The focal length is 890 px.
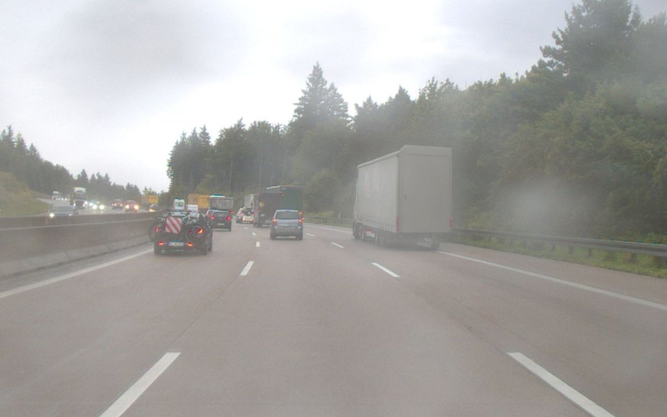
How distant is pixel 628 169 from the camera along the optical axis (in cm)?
3718

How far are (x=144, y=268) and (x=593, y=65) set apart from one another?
144 feet

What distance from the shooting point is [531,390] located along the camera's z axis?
791 cm

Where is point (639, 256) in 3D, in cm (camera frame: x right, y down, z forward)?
(923, 139, 2687)

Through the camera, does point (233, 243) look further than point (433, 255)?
No

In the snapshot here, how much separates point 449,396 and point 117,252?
21865mm

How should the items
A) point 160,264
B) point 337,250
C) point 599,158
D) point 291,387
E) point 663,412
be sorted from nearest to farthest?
point 663,412
point 291,387
point 160,264
point 337,250
point 599,158

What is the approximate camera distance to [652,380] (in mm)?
8412

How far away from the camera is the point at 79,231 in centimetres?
2764

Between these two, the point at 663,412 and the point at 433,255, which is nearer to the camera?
the point at 663,412

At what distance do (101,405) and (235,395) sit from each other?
111cm

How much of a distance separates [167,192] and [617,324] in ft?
60.6

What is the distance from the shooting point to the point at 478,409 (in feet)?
23.4

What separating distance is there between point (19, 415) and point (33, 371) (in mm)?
1978

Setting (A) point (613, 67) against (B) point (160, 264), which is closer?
(B) point (160, 264)

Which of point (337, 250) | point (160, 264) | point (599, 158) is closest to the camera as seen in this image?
point (160, 264)

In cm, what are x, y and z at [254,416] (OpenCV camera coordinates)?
(-61, 154, 695)

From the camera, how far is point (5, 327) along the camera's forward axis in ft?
39.7

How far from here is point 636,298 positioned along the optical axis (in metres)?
16.6

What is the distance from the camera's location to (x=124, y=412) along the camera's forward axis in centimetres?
706

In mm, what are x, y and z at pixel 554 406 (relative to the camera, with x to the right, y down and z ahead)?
(1805, 1540, 7254)

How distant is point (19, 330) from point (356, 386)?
5.75 m

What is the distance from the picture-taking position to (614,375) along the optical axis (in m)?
8.58
